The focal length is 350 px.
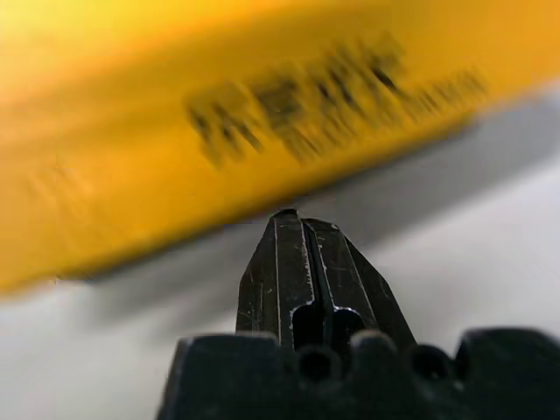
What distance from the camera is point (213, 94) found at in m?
0.08

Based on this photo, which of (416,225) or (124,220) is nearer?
(124,220)

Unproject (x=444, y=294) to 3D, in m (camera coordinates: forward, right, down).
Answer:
(0.116, 0.057, 0.029)

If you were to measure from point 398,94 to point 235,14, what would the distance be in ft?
0.14

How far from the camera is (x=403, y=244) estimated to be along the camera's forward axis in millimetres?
124

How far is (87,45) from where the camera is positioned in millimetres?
84

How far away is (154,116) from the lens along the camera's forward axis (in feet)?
0.27

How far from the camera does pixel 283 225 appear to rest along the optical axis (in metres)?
0.09

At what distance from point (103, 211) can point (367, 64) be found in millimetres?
74

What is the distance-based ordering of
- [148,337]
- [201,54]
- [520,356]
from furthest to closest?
1. [148,337]
2. [201,54]
3. [520,356]

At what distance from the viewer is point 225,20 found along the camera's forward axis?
0.08 metres

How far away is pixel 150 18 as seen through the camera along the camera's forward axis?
0.278ft

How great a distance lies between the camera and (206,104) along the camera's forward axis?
8.3 centimetres

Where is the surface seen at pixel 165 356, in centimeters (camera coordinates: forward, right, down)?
(11.1, -3.6, 4.8)

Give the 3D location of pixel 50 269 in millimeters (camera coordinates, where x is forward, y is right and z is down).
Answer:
(84, -55, 15)

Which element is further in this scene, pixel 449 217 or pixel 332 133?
pixel 449 217

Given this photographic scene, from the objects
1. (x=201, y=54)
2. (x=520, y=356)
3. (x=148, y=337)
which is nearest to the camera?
(x=520, y=356)

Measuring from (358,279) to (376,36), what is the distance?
57 millimetres

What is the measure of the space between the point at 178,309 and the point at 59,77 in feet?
0.25

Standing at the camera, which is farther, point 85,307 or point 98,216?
point 85,307

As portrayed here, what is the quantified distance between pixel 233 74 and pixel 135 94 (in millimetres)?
24

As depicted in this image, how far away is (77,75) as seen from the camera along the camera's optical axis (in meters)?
0.08

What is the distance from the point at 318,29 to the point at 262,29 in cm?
1.3
